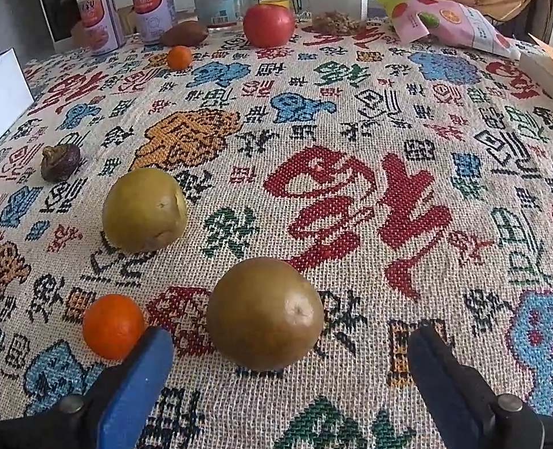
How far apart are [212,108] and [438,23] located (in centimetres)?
32.2

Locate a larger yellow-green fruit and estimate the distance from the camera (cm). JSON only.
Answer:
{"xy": [144, 209], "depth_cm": 17.5}

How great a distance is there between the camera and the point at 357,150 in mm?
252

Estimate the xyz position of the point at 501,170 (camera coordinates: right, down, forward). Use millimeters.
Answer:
(172, -43, 229)

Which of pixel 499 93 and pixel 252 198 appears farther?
pixel 499 93

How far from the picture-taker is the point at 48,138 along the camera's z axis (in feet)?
1.08

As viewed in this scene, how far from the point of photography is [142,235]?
7.04 inches

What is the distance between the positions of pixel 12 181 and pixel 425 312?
0.38m

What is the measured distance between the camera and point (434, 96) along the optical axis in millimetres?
306

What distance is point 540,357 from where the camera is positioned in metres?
0.13

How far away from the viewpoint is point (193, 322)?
0.17 m

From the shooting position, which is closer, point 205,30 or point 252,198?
point 252,198

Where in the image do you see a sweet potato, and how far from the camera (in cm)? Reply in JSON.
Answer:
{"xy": [184, 33], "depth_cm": 43.8}

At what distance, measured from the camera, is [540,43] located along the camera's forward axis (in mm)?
325

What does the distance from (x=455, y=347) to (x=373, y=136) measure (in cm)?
16.6

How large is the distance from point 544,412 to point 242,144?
264 mm

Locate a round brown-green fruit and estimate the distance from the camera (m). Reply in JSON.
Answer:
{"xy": [266, 321], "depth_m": 0.125}

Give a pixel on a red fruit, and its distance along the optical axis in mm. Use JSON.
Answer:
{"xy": [269, 24], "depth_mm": 390}

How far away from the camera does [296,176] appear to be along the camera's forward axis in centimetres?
24.0

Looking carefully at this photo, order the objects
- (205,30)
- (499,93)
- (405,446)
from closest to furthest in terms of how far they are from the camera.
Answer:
(405,446) → (499,93) → (205,30)

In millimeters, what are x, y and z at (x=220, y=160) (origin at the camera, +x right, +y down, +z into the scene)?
(-42, -48, 260)
